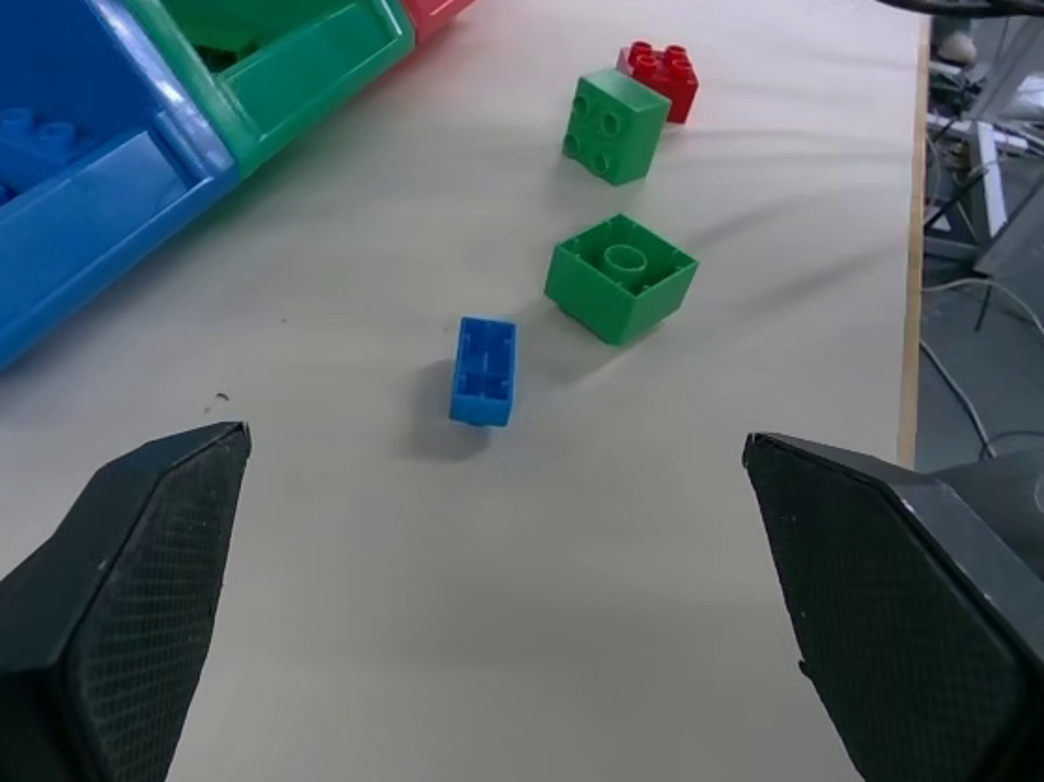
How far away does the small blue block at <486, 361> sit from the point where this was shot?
19.6 centimeters
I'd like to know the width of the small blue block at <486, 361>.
1.5 centimeters
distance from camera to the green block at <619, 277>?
21.5 centimeters
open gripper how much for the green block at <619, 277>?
3.9 centimeters
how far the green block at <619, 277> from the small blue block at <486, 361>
5.1 centimeters
